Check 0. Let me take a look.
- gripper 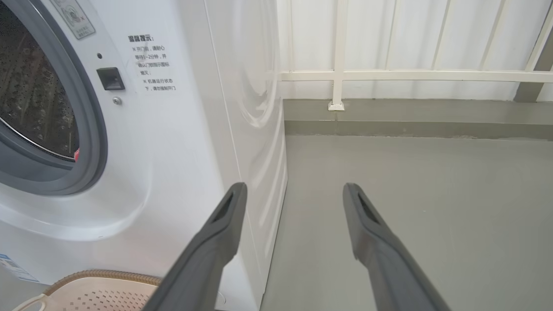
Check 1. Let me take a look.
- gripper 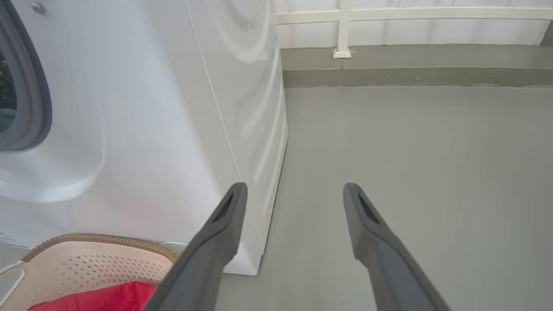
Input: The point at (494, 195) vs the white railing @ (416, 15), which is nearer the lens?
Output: The point at (494, 195)
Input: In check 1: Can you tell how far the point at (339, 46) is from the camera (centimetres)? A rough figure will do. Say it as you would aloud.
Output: One hundred six centimetres
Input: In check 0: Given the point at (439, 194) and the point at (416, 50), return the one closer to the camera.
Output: The point at (439, 194)
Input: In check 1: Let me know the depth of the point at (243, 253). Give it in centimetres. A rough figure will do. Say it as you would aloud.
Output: Thirty-eight centimetres
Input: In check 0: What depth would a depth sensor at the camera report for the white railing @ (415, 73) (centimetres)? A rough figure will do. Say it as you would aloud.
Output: One hundred six centimetres
